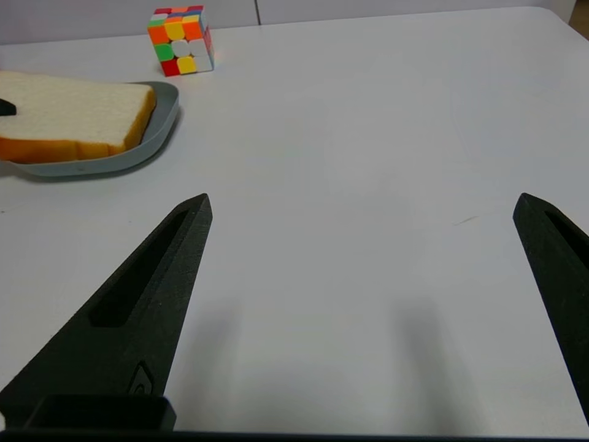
**between the spot at pixel (468, 183) and the spot at pixel (126, 143) which is further from camera**
spot at pixel (126, 143)

**Is the bread @ (65, 107) or the spot at pixel (164, 328) the nearer one?**
spot at pixel (164, 328)

**Tell me the distance from the viewpoint to the spot at pixel (458, 375). Report lengths in cm. Number only.**
18.1

**The spot at pixel (10, 186) and the spot at pixel (411, 306): which is further from the camera?**
spot at pixel (10, 186)

**Please give distance of the bread @ (65, 107) from the spot at pixel (411, 306). Report lengths in cm. Number only.**
32.0

